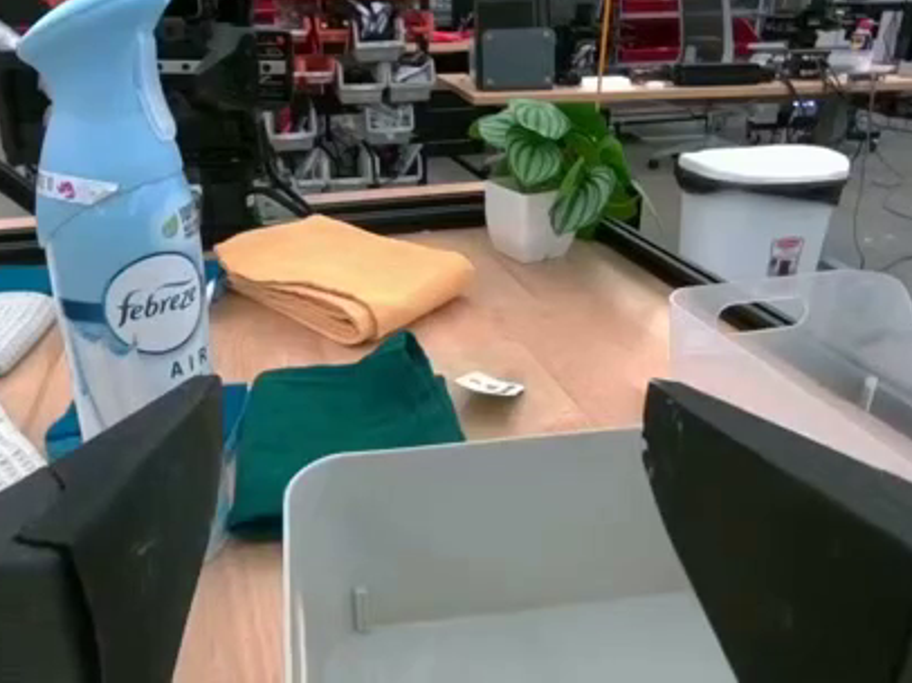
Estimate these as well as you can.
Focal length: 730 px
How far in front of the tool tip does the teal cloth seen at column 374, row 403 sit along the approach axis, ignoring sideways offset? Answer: Approx. 10.7 in.
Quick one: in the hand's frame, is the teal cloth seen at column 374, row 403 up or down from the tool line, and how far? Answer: Down 6.0 in.
